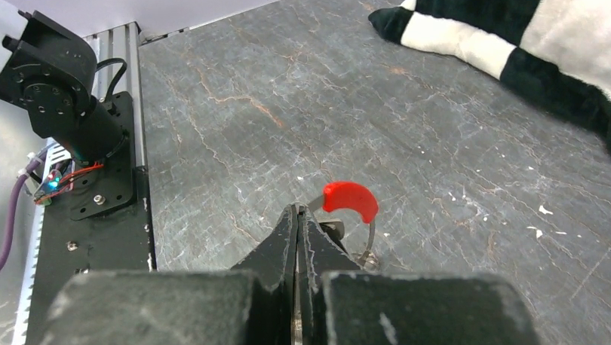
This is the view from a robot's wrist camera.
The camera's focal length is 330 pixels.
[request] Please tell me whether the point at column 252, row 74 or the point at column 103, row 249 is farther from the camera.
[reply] The point at column 252, row 74, it's more distant.
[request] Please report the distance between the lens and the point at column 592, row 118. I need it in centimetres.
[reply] The camera is 31.7 centimetres from the point at column 592, row 118.
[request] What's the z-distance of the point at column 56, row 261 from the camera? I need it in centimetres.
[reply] 31.6 centimetres or so.
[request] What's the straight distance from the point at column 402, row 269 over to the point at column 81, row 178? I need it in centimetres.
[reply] Approximately 36.2 centimetres.
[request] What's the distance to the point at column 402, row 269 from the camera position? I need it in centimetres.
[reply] 27.7 centimetres from the camera.
